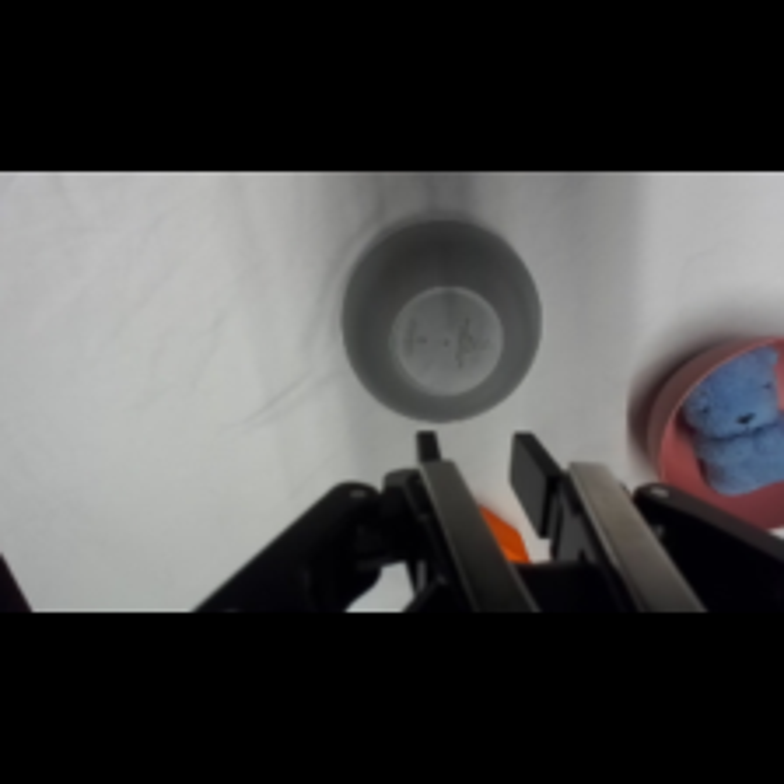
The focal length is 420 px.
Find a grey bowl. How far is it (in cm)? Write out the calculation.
Position in the image: (439, 320)
Endpoints: (442, 222), (442, 421)
Size in pixels = 421 - 222 = 199 px
Actual size ≈ 16.7 cm
Depth = focal length · actual size / size in pixels = 420 · 16.7 / 199 = 35.2 cm
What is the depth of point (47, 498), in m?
0.446
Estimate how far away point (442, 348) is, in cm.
32.7
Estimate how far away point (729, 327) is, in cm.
37.8
